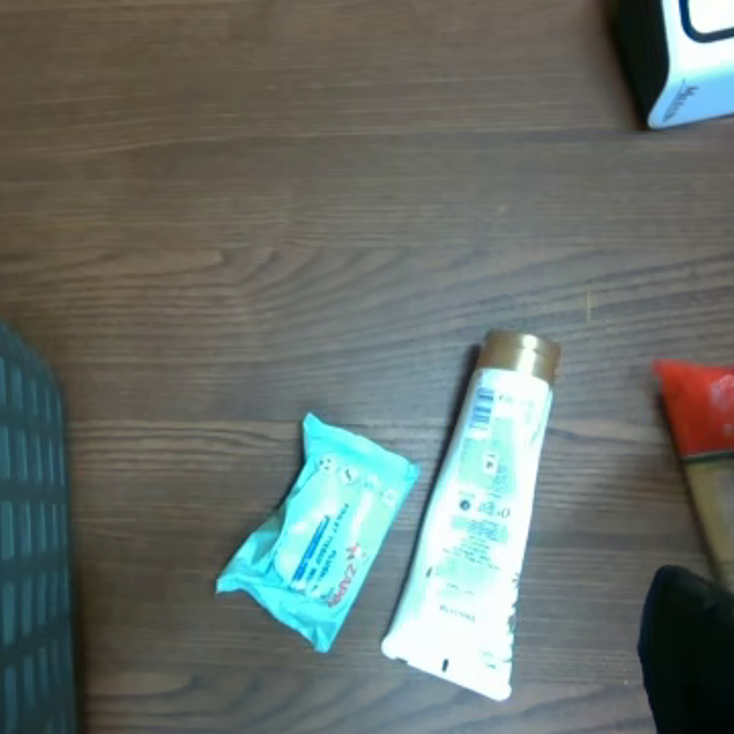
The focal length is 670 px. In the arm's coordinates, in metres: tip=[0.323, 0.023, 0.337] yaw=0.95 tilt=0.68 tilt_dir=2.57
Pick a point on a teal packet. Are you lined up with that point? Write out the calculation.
Teal packet: pixel (300, 563)
Going straight down, the gripper lands at: (303, 540)
Offset right in the picture: about -0.002 m
Offset up in the picture: about -0.013 m
Picture right, in the arm's axes = (cos(yaw), sin(yaw)) = (cos(0.95), sin(0.95)) = (0.582, 0.813)
Picture up, in the arm's axes = (-sin(yaw), cos(yaw)) = (-0.813, 0.582)
Move = offset right * picture right + offset up * picture up = -0.002 * (0.582, 0.813) + (-0.013) * (-0.813, 0.582) = (0.009, -0.009) m
Target = tip + move = (0.323, 0.023) + (0.009, -0.009) = (0.332, 0.014) m
Distance to move = sqrt(0.009^2 + (-0.009)^2) = 0.013 m
Lined up (within 0.02 m)? 0.013 < 0.02, so yes
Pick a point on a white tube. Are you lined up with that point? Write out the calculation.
White tube: pixel (453, 620)
Going straight down, the gripper lands at: (303, 540)
Offset right in the picture: about 0.088 m
Offset up in the picture: about -0.046 m
Picture right, in the arm's axes = (cos(yaw), sin(yaw)) = (cos(0.95), sin(0.95)) = (0.582, 0.813)
Picture up, in the arm's axes = (-sin(yaw), cos(yaw)) = (-0.813, 0.582)
Move = offset right * picture right + offset up * picture up = 0.088 * (0.582, 0.813) + (-0.046) * (-0.813, 0.582) = (0.089, 0.045) m
Target = tip + move = (0.323, 0.023) + (0.089, 0.045) = (0.412, 0.068) m
Distance to move = sqrt(0.089^2 + 0.045^2) = 0.100 m
Lined up (within 0.02 m)? 0.100 >= 0.02, so no
